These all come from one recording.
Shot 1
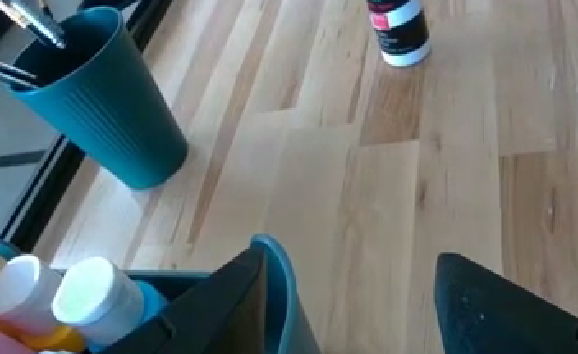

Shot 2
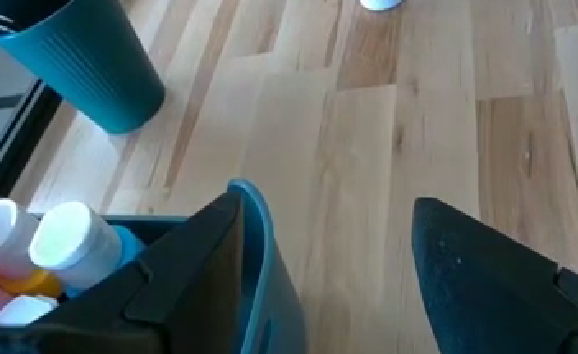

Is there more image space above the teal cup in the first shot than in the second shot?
Yes

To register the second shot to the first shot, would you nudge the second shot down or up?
Down

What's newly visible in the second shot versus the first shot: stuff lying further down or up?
Down

